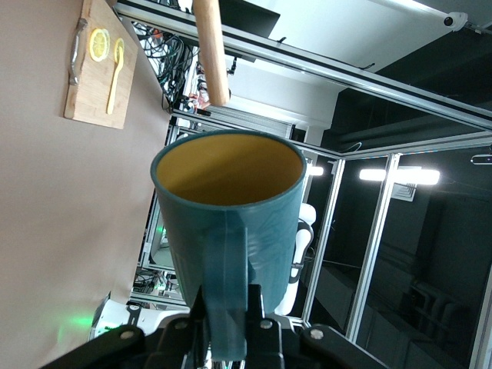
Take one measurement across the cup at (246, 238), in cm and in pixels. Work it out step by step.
Real span ≈ 6.8 cm
Endpoints: (172, 258), (296, 226)
Span in pixels = √((296 − 172)² + (258 − 226)²) = 128 px
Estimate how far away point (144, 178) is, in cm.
146.3
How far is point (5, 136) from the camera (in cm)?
40.2
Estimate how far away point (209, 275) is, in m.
0.125
